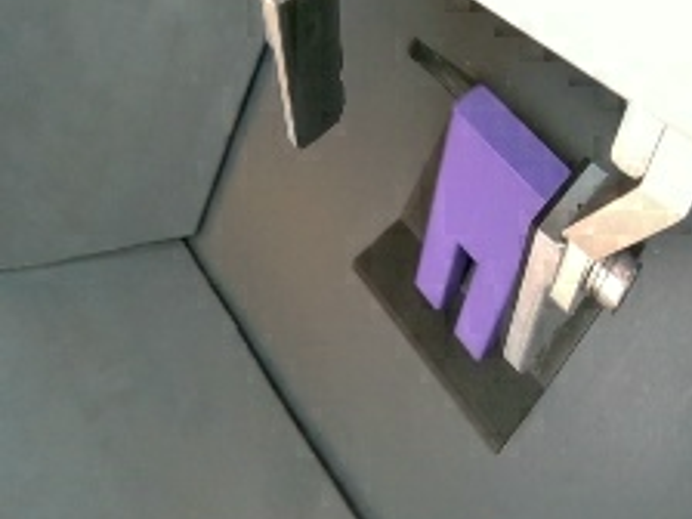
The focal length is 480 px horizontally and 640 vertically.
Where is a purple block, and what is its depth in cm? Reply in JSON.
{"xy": [498, 174], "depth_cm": 20.2}
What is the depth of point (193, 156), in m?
0.391
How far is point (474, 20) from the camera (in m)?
0.281
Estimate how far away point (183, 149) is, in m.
0.388
